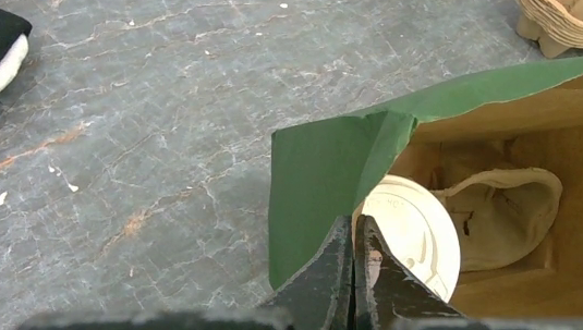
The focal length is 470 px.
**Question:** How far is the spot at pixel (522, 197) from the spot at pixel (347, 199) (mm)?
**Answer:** 224

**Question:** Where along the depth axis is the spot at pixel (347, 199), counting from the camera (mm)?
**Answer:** 146

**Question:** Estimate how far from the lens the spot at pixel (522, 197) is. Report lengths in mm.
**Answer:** 315

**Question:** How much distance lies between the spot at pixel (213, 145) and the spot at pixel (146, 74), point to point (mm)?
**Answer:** 99

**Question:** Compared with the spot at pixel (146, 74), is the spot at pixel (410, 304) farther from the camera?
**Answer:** no

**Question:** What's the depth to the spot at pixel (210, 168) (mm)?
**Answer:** 413

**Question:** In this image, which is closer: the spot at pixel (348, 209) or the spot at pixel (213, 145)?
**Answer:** spot at pixel (348, 209)

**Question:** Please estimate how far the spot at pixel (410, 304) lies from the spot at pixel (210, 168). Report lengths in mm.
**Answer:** 347

